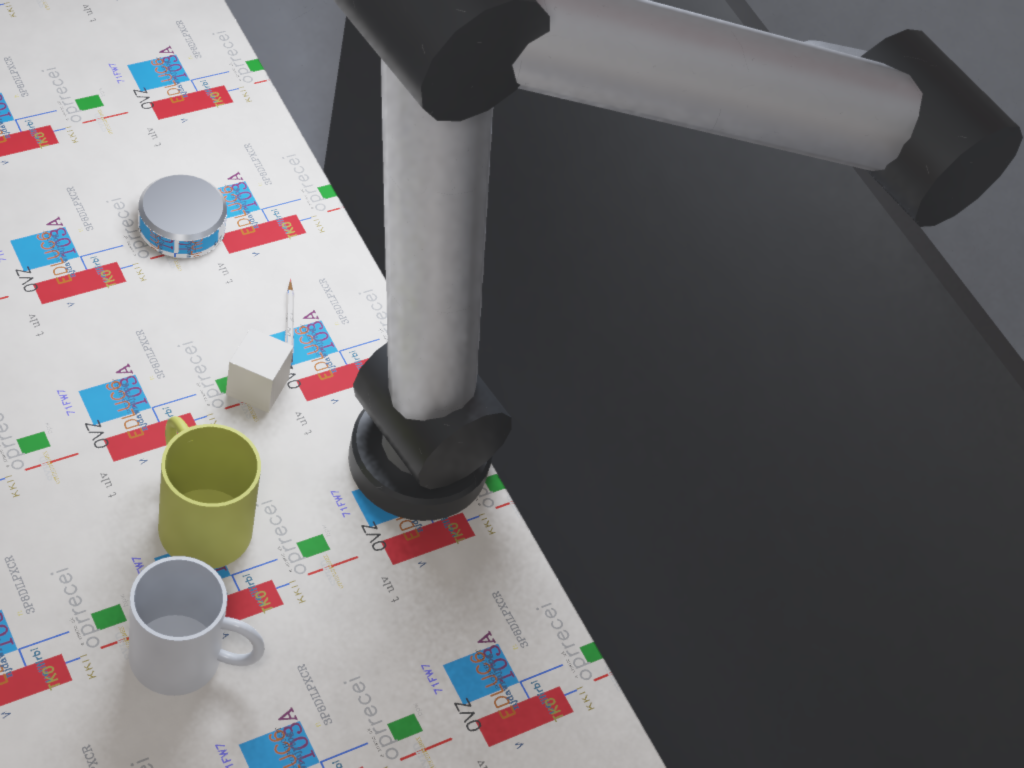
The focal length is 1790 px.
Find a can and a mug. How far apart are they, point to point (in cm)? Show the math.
Can: at (182, 216), depth ≈ 173.3 cm
Mug: at (209, 479), depth ≈ 158.4 cm
Gap in the image plane ≈ 25.2 cm
Depth gap = 173.3 − 158.4 = 14.9 cm
Total distance = √(gap in the image plane² + depth gap²) = √(25.2² + 14.9²) = 29.3 cm
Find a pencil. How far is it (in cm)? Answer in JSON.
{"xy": [289, 316], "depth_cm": 172.1}
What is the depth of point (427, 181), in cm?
124.1
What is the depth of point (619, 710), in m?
1.549
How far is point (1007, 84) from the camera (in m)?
3.358
